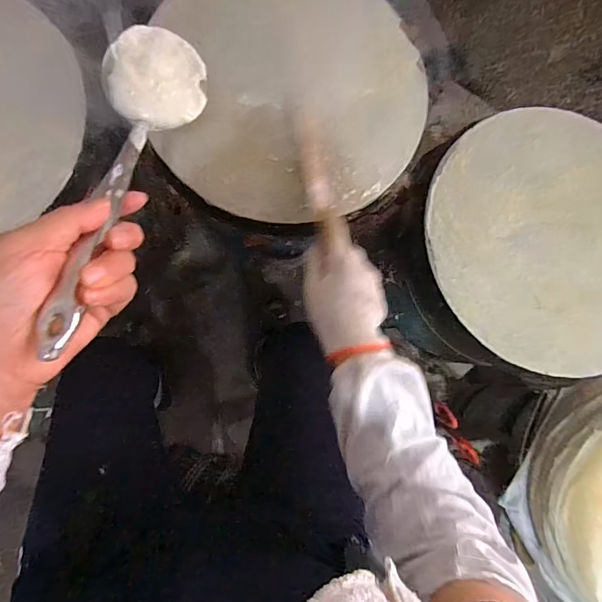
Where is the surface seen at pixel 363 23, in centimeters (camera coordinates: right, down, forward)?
(8.7, -39.0, 54.7)

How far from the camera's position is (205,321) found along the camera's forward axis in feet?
3.729

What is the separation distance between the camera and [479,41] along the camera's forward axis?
1.087 m

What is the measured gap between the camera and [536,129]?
1.909ft

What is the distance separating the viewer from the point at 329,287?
437mm

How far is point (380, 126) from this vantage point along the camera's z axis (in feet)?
1.756

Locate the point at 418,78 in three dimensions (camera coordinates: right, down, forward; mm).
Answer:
(165, -314, 558)

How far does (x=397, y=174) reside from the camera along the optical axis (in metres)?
0.535

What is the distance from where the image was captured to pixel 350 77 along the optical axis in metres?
0.532

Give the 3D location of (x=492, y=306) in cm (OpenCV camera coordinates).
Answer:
(25.8, 0.7, 55.4)

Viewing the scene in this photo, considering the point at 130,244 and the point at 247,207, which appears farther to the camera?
the point at 247,207

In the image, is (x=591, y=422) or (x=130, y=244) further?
(x=591, y=422)

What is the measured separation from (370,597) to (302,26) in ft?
2.010

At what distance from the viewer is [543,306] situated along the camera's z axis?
22.36 inches

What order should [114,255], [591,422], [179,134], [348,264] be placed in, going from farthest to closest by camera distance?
[591,422] > [179,134] > [348,264] > [114,255]

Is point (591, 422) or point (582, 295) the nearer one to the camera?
point (582, 295)

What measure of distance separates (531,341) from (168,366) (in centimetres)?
88.3

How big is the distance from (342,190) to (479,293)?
0.766ft

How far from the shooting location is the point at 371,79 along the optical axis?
54.1 cm

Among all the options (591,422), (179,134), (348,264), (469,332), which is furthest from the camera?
(591,422)

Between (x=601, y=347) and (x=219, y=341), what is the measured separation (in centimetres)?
85.5

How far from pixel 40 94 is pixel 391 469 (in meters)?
0.595

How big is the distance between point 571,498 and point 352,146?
609 mm
